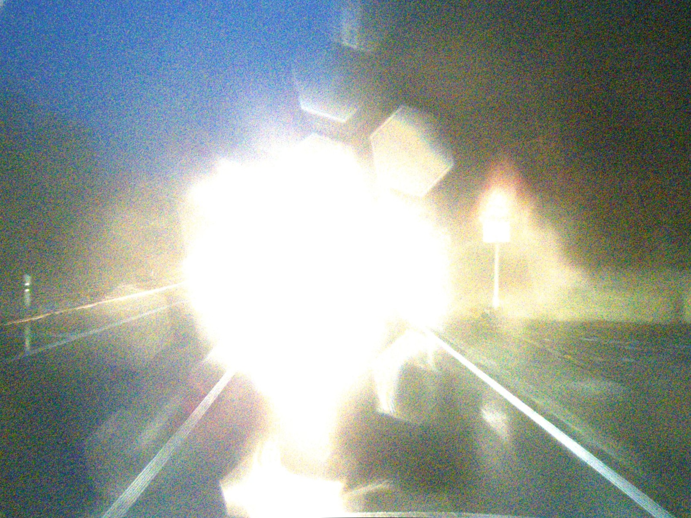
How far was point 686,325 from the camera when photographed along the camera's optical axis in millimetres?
14468

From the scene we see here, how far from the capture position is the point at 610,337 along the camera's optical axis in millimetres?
13033

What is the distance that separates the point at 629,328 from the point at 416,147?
1400 inches

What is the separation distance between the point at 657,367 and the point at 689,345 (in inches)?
86.8

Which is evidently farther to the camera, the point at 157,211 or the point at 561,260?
the point at 157,211

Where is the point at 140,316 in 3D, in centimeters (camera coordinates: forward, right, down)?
(1841, -532, 142)

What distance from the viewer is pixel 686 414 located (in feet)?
22.5

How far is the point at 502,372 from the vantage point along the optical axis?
30.9ft

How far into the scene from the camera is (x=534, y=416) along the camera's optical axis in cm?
697

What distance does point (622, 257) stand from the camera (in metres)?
15.6

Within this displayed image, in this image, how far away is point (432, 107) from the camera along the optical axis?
97.0ft

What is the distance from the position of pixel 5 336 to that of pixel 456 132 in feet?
59.4

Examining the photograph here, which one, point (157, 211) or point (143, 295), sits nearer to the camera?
point (143, 295)

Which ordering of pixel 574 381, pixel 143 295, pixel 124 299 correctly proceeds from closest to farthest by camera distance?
pixel 574 381 < pixel 124 299 < pixel 143 295

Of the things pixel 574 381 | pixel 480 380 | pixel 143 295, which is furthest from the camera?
pixel 143 295

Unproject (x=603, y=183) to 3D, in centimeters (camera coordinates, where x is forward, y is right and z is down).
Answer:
(1869, 702, -195)

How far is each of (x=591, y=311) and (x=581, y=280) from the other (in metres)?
0.71

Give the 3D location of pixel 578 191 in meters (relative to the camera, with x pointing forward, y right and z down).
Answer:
(18.91, 6.40, -1.76)

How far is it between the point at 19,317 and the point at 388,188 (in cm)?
3477

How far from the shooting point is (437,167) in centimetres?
3389

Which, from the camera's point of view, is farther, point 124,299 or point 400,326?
point 400,326

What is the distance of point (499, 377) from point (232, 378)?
350cm

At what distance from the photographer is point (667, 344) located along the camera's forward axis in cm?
1182
